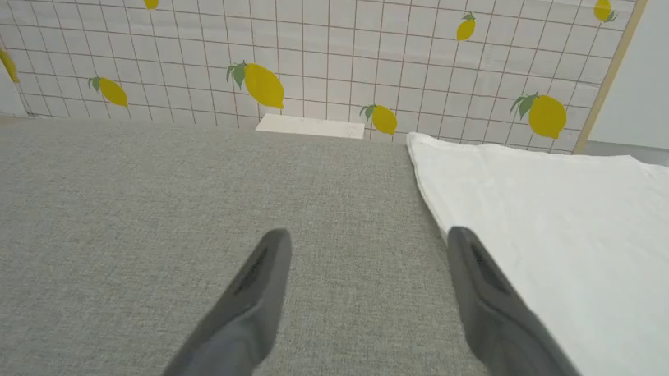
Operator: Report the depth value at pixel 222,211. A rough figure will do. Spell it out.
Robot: twenty-seven centimetres
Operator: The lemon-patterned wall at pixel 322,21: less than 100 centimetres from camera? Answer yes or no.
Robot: yes
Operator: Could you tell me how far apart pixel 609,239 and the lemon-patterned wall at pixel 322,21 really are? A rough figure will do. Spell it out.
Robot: sixty-seven centimetres
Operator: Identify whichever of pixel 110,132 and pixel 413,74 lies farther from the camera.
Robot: pixel 413,74
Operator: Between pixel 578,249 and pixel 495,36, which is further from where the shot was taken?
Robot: pixel 495,36
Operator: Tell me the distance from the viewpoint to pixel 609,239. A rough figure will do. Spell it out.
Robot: twenty-five centimetres
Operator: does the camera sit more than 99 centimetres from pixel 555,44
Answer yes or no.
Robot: no
